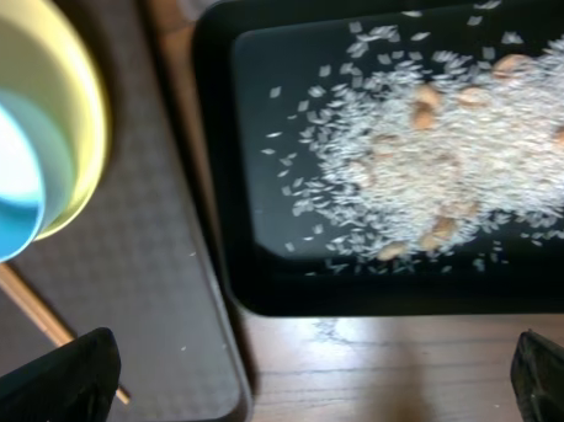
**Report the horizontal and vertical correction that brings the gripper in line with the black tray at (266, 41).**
2.8 cm to the left and 6.9 cm up should do it.

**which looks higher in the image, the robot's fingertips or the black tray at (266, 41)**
In the image, the black tray at (266, 41) appears higher than the robot's fingertips.

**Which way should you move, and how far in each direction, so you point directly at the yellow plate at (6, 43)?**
It needs 20.2 cm to the left and 6.9 cm up.

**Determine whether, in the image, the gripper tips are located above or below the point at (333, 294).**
In the image, the gripper tips are below the point at (333, 294).

